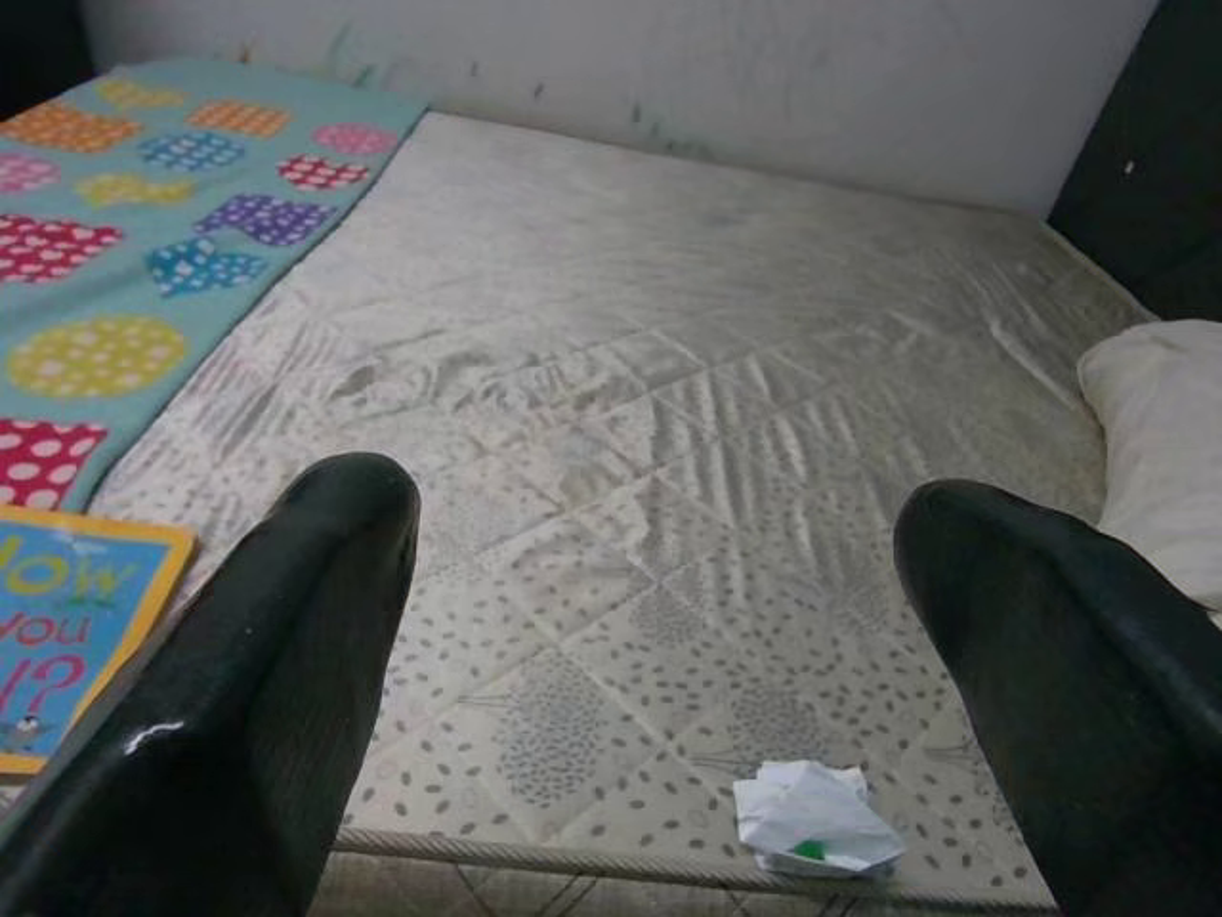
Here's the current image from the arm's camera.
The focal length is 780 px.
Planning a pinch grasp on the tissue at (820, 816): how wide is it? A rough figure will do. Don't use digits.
three inches
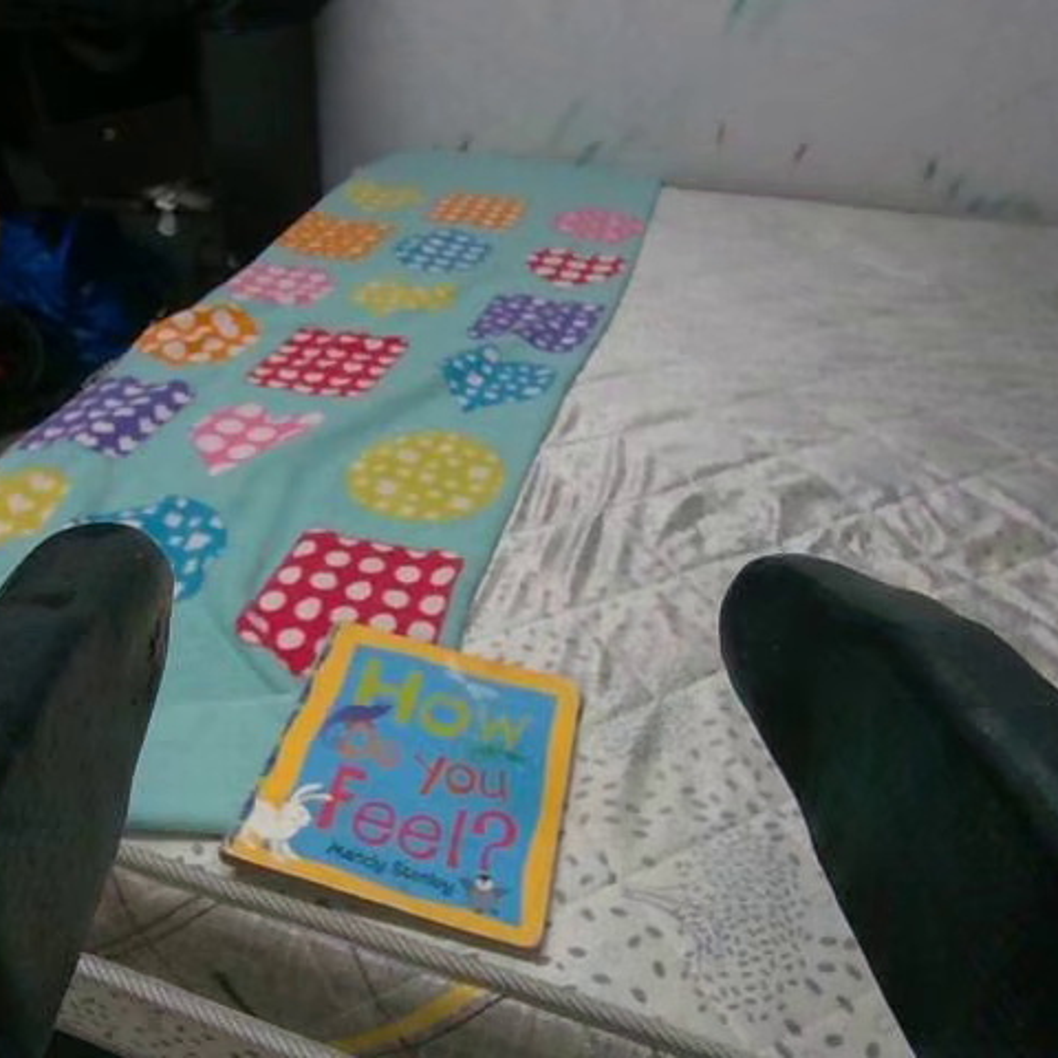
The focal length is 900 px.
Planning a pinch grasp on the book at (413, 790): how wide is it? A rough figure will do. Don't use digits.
seven inches
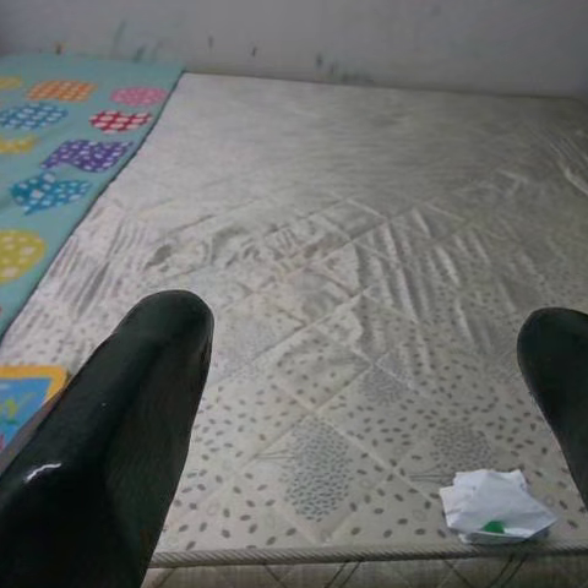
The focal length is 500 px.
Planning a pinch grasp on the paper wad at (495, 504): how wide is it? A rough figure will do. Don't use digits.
three inches
